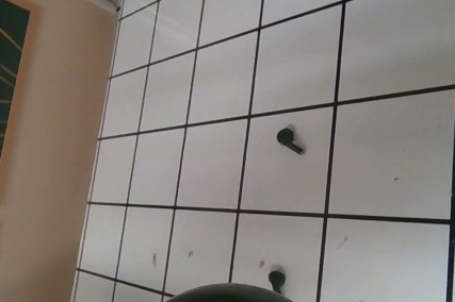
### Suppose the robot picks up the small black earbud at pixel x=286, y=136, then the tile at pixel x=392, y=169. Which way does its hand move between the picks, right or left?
Right.

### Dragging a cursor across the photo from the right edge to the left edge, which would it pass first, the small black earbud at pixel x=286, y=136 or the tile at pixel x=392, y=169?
The tile.

